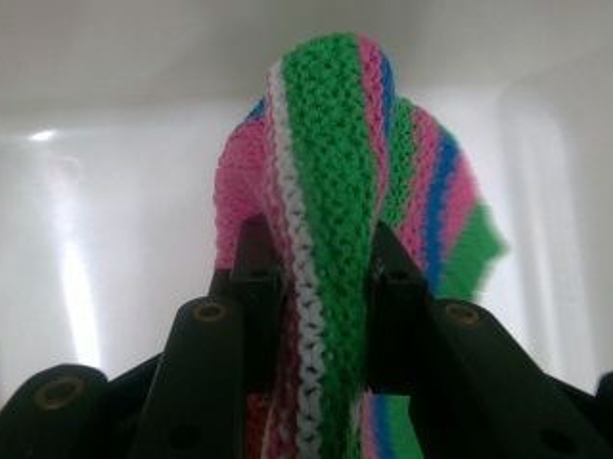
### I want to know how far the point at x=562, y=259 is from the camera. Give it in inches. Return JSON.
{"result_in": 7.5}

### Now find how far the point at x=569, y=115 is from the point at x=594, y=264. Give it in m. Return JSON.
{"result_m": 0.066}

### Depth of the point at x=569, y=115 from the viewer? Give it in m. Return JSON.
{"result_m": 0.187}

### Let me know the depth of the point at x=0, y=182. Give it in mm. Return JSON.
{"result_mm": 133}

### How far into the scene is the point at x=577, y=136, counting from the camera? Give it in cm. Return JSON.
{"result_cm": 18.8}

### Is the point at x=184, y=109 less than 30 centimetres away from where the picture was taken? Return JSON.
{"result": true}

